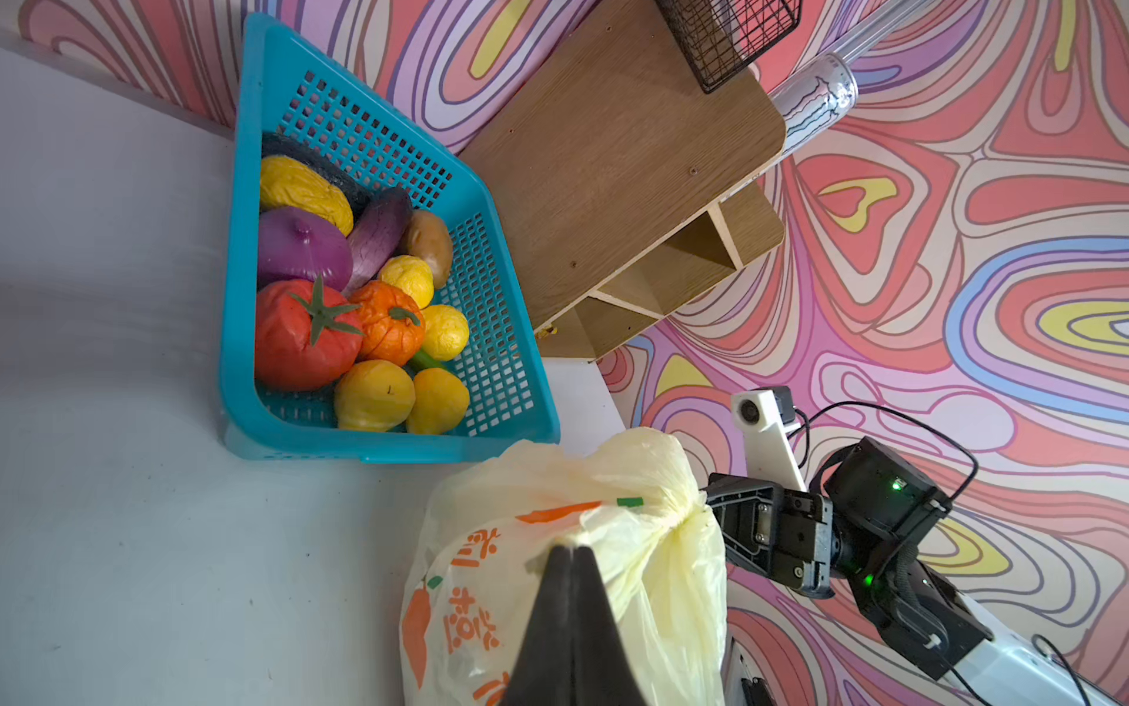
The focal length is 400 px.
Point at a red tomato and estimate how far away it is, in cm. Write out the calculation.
Location: (303, 312)
Opposite edges: (308, 281), (308, 390)
Size in pixels = 390 - 281 = 109 px
Actual size ≈ 7.3 cm
Depth = focal length × actual size / size in pixels = 400 × 7.3 / 109 = 26.8 cm
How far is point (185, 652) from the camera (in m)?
0.200
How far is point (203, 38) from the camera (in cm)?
33.1
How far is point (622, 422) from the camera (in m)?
0.859
